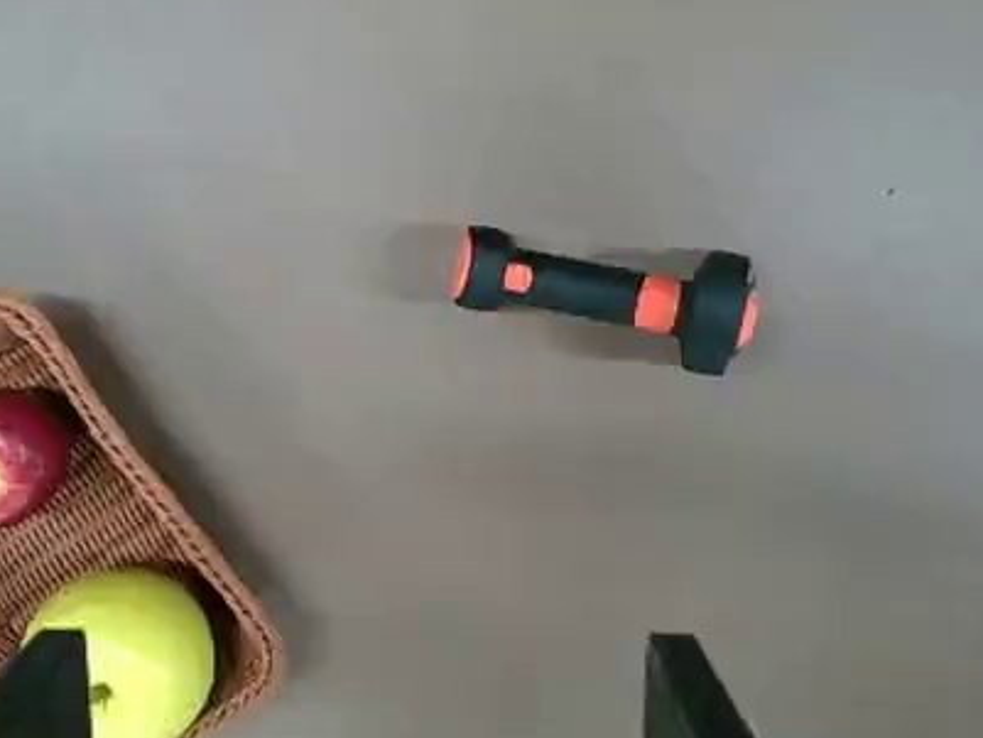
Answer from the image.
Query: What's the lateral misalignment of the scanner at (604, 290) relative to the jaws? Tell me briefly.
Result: The lateral offset of the scanner at (604, 290) from the gripper fingertips is 106mm right.
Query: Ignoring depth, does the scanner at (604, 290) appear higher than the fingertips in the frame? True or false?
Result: True.
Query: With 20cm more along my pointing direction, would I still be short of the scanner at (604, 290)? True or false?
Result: True
